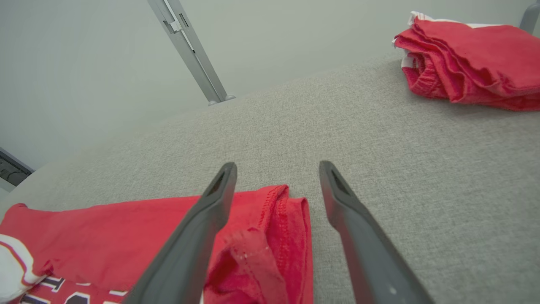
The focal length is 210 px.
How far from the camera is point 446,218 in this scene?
128 mm

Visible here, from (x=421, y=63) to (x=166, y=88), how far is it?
711 mm

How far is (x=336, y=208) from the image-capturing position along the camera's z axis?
3.29 inches

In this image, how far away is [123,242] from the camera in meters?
0.16

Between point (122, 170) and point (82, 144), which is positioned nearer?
point (122, 170)

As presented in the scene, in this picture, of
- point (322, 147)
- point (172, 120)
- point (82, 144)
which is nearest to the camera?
point (322, 147)

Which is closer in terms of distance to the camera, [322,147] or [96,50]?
[322,147]

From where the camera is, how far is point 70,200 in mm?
293

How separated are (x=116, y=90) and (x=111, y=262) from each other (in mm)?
745

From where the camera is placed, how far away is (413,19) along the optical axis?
0.24 m

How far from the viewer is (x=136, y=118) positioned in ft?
2.56

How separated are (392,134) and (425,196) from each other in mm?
67

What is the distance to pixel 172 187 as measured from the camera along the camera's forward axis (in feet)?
0.76

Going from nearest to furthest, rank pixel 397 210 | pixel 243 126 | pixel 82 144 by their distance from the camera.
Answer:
1. pixel 397 210
2. pixel 243 126
3. pixel 82 144

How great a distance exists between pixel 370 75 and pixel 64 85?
0.95 meters

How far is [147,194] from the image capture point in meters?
0.24

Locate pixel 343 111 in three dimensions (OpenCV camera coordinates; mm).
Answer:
(84, -45, 235)

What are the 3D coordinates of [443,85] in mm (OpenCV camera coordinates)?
(159, -60, 186)

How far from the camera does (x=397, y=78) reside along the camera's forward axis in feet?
0.83

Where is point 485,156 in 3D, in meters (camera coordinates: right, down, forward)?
(0.159, 0.004, 0.147)

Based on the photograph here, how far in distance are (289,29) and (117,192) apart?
1.850 ft

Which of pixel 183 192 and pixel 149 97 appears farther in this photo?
pixel 149 97

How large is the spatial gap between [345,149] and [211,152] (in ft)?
0.51
